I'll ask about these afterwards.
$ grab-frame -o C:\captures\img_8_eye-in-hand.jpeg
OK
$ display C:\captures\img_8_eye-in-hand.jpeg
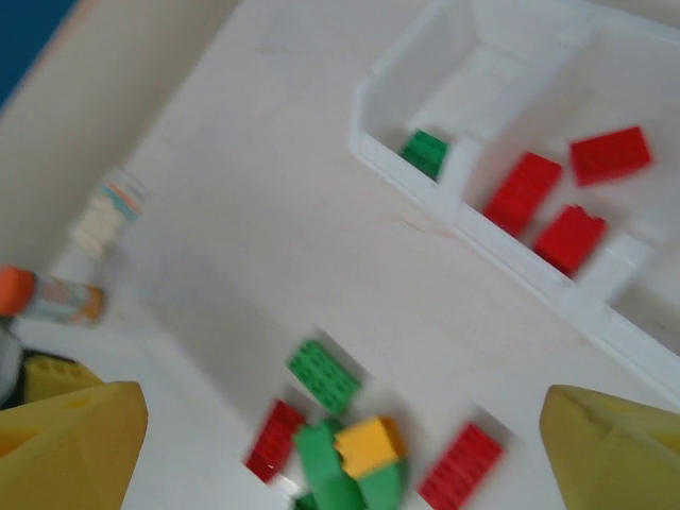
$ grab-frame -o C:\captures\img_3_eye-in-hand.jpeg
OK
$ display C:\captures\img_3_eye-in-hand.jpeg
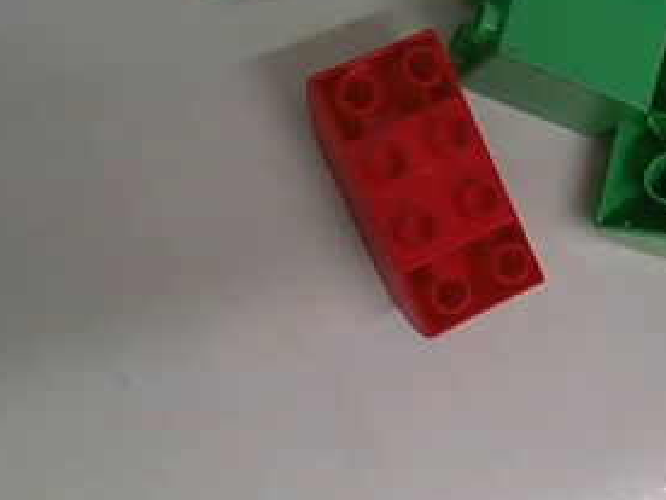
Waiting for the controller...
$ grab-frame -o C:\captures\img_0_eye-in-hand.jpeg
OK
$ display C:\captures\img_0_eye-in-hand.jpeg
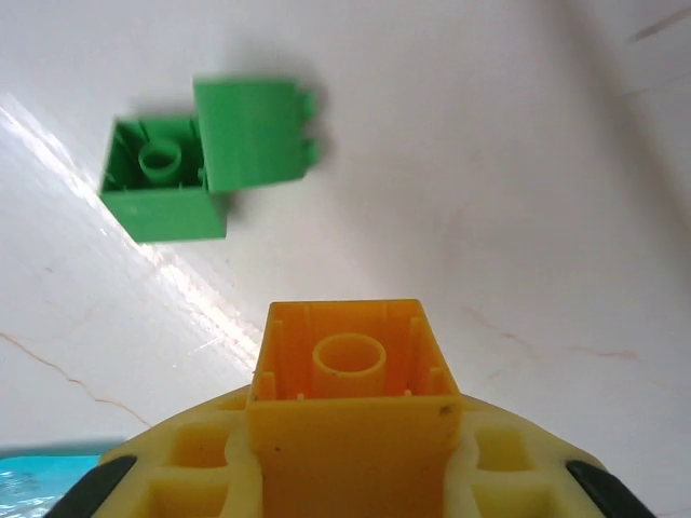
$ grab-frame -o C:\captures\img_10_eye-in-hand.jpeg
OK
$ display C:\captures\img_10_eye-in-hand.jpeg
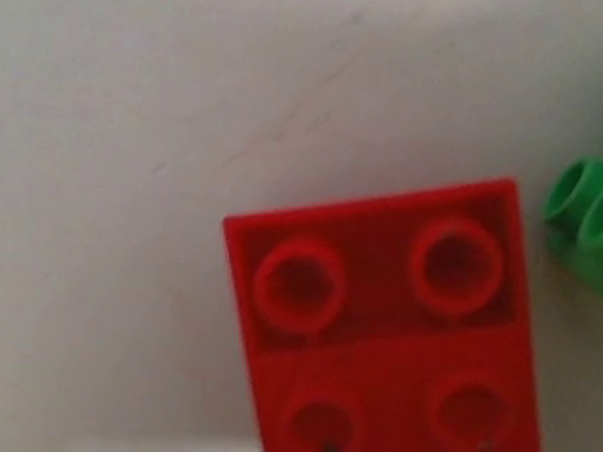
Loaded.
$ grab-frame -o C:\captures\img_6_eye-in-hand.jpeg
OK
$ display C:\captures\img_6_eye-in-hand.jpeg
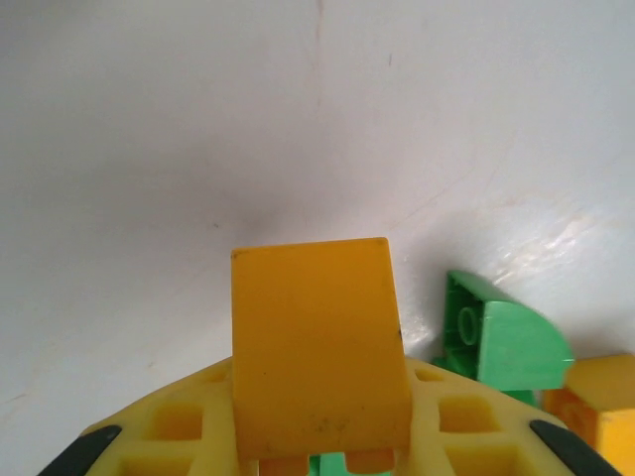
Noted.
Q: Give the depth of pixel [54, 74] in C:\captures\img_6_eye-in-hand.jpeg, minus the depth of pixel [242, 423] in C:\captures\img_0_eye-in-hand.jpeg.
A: 5.5 centimetres
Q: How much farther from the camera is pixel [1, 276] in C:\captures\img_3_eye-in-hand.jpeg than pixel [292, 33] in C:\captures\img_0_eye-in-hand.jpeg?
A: 7.1 centimetres
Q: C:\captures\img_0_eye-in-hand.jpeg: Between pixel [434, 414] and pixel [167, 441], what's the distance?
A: 4.1 centimetres
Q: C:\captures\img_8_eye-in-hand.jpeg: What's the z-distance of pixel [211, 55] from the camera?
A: 59.7 centimetres
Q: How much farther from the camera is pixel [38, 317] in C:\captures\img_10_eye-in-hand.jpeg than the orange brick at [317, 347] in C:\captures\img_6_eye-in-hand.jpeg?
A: 3.5 centimetres
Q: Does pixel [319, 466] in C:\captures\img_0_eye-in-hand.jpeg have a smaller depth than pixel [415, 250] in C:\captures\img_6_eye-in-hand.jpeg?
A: yep
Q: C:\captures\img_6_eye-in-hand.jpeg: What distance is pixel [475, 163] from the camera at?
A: 13.9 centimetres
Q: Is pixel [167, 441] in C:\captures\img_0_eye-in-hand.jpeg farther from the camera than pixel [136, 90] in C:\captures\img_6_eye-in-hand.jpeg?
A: nope
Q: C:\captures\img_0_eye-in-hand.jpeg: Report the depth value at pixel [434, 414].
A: 6.3 centimetres
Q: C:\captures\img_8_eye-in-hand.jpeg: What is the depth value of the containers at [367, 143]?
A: 38.3 centimetres
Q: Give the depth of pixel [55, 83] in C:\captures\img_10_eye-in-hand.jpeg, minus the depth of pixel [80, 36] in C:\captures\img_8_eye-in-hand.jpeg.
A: -45.5 centimetres
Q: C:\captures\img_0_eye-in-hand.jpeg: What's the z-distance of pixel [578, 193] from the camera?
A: 16.9 centimetres
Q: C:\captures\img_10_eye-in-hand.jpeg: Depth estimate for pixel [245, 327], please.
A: 8.1 centimetres
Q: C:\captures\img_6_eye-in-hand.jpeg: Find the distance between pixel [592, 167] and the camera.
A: 14.1 centimetres
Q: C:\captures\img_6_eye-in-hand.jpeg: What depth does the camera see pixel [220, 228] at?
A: 13.9 centimetres
